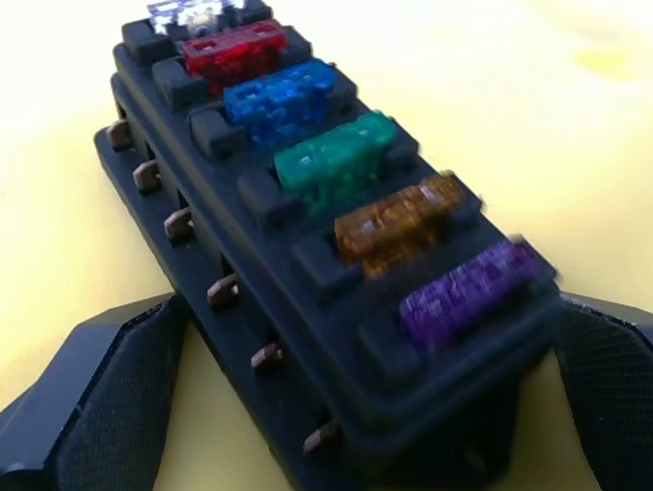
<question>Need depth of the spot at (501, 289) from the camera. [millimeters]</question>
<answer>approx. 73 mm</answer>
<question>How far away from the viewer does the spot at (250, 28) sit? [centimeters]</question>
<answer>approx. 11.0 cm</answer>
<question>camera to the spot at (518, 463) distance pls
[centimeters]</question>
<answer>approx. 8.8 cm</answer>
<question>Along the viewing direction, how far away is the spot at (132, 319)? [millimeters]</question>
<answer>approx. 82 mm</answer>
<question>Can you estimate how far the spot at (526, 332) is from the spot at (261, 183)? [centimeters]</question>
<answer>approx. 4.7 cm</answer>
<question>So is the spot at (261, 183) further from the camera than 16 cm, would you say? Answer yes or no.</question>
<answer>no</answer>
